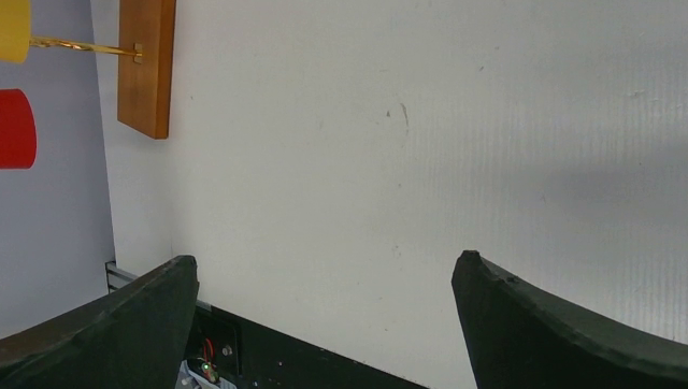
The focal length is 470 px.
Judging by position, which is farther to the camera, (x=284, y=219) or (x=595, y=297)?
(x=284, y=219)

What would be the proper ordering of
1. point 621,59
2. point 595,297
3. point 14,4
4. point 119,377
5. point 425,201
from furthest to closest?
1. point 14,4
2. point 425,201
3. point 595,297
4. point 621,59
5. point 119,377

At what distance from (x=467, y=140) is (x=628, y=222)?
0.118m

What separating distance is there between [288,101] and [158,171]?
0.975 feet

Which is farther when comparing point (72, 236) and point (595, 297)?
point (72, 236)

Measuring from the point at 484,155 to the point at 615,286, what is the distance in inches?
4.71

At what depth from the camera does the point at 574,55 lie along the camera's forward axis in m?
0.294

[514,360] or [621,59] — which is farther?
[621,59]

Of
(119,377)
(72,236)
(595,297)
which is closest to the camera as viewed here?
(119,377)

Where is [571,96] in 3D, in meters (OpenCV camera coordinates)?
(0.144, -0.062, 0.298)

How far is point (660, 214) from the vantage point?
10.77 inches

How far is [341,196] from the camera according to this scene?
43.8cm

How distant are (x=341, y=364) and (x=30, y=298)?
601 millimetres

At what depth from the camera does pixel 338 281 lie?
1.481 ft

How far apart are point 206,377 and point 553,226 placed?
0.524m

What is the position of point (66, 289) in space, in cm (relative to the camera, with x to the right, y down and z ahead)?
(-49.2, 16.8, 79.7)

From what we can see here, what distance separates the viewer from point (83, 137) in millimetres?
788

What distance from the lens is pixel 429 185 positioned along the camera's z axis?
1.226 ft

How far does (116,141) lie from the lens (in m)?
0.753

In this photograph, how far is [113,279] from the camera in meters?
0.832

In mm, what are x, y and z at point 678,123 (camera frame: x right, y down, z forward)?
(187, -40, 264)

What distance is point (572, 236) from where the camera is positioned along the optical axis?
307mm

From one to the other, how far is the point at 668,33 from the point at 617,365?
26.7cm
